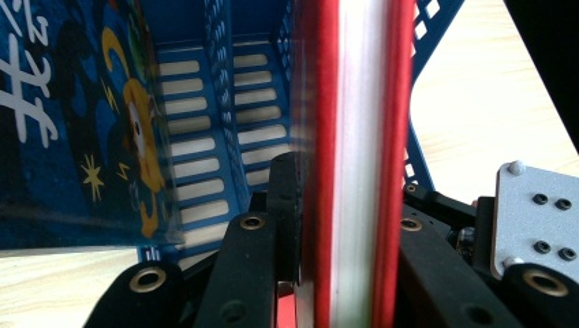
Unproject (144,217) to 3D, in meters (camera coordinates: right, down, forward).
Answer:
(-0.081, 0.031, 0.165)

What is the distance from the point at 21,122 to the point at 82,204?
3.4 cm

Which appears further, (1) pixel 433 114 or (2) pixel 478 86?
(2) pixel 478 86

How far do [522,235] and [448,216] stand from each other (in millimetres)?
70

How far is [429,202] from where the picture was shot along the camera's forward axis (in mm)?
184

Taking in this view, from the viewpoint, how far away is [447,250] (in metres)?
0.066

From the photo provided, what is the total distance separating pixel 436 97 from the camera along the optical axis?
0.405 metres

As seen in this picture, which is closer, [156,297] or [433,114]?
[156,297]

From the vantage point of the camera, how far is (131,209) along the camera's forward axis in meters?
0.147

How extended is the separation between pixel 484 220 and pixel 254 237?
108 mm

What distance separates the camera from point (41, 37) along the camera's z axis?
0.092 meters

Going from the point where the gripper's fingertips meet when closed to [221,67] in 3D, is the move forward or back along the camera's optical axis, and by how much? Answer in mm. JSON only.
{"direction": "forward", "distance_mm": 127}

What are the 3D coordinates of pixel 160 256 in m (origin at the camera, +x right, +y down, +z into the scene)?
(-0.115, 0.084, 0.266)

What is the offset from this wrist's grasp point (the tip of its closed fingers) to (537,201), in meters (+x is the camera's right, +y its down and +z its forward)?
(0.086, 0.008, 0.001)

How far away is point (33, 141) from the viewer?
79mm

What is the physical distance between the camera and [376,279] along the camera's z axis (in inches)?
2.16

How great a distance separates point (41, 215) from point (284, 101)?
29.4 centimetres

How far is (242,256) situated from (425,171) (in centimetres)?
24.8

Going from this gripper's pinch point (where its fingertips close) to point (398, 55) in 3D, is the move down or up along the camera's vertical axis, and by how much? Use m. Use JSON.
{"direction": "up", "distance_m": 0.024}

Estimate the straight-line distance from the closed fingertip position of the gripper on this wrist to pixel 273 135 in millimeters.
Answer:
232

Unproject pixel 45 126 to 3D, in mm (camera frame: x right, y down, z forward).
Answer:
(-71, -11, 86)

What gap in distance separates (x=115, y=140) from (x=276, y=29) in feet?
0.834

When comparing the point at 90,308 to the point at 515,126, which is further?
the point at 515,126

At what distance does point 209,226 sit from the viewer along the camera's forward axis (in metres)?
0.300

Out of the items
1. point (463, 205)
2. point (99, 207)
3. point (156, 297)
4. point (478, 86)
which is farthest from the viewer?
point (478, 86)

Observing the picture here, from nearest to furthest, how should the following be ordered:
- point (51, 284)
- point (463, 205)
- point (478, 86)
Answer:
point (463, 205) < point (51, 284) < point (478, 86)

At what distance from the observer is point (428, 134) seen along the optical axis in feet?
1.269
